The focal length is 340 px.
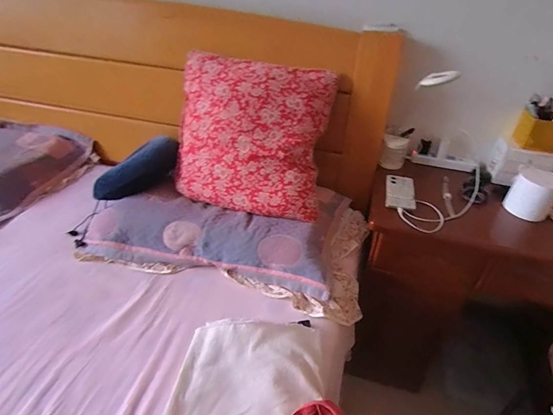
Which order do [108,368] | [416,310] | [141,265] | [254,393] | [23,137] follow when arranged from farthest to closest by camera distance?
[23,137]
[416,310]
[141,265]
[108,368]
[254,393]

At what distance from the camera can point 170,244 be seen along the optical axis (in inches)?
37.15

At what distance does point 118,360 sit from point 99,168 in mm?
892

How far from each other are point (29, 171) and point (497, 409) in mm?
1810

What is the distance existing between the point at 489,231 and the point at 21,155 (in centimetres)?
159.7

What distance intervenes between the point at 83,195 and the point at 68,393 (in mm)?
694

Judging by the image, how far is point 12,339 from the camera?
2.504 ft

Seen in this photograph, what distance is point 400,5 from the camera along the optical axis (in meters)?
0.944

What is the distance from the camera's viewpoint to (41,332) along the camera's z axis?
2.574ft

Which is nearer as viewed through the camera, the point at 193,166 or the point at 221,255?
the point at 221,255

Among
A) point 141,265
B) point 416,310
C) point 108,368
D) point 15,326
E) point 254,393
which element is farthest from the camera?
point 416,310

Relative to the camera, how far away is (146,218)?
98.7 cm

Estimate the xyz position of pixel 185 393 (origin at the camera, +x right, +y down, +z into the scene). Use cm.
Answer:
(-16.8, 34.7, 64.3)

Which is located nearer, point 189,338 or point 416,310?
point 189,338

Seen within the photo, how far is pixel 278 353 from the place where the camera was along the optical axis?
0.674 metres

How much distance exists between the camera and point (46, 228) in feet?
3.548

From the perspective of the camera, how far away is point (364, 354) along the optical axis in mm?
1165

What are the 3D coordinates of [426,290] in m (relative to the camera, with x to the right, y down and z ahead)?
(0.494, 0.272, 1.071)

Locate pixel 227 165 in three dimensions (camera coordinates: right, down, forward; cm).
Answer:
(-13.6, -11.9, 96.0)

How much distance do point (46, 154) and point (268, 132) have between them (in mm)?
900

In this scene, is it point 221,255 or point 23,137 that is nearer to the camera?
point 221,255

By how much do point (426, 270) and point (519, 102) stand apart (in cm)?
59.9

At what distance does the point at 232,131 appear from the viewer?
3.069ft
